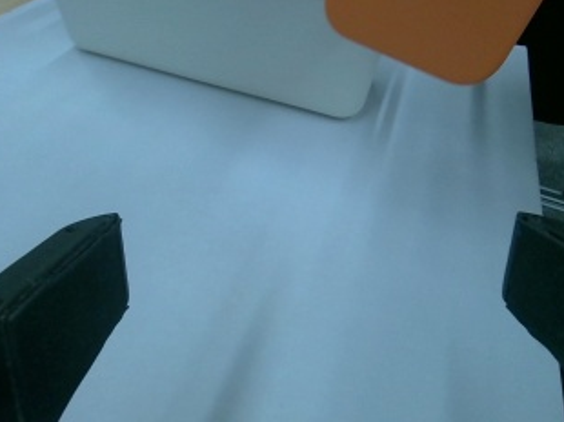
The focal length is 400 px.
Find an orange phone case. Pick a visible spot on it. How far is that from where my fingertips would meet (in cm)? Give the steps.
Where the fingertips would meet: pixel (306, 230), depth ≈ 11.4 cm
Orange phone case: pixel (448, 28), depth ≈ 14.7 cm
Forward = object depth - fingertip depth = 14.7 - 11.4 = 3.3 cm
Right of the fingertips ≈ 5.6 cm
Down from the fingertips ≈ -7.3 cm
Distance = √(forward² + right² + down²) = √(3.3² + 5.6² + (-7.3)²) = 9.8 cm
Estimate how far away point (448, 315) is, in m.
0.205
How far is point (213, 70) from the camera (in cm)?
31.2
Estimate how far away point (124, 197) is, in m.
0.242
